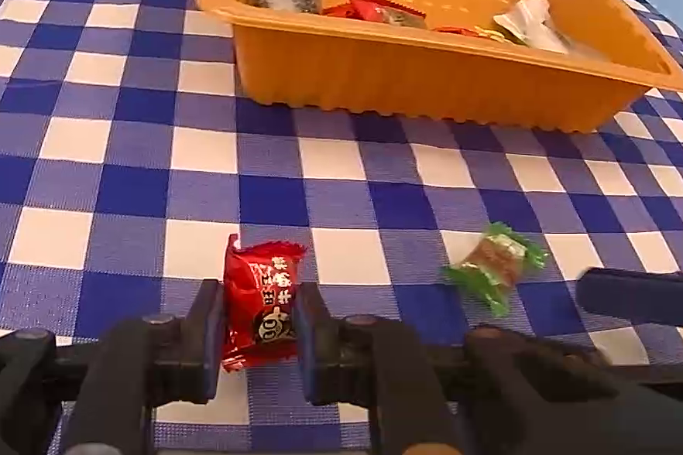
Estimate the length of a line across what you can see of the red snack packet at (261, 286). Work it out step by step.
Actual span ≈ 3.4 cm
Edges: (255, 364), (266, 242)
Span in the image = √((266 - 255)² + (364 - 242)²) = 122 px
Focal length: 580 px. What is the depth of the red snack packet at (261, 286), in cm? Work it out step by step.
Distance from the camera = focal length × actual span / span in the image = 580 × 3.4 / 122 = 16.2 cm
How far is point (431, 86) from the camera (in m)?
0.272
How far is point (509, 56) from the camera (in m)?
0.236
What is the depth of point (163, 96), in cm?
27.6
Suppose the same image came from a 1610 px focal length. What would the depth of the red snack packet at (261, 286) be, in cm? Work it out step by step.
Distance from the camera = focal length × actual span / span in the image = 1610 × 3.4 / 122 = 44.9 cm
